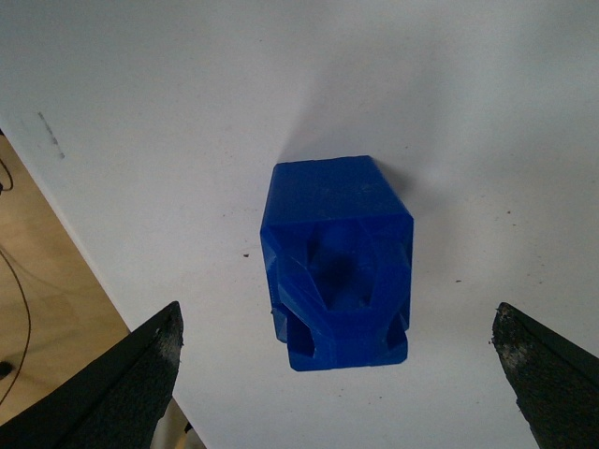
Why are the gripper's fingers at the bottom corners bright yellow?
They aren't; they're black.
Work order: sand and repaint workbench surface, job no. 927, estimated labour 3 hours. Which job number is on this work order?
The job number is 927.
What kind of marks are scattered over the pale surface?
Small dark specks
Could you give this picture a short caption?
Faceted object between gripper fingers
What's the straight distance from the spot at pixel (365, 14) over to the tabletop @ (188, 94)?
roughly 7.9 centimeters
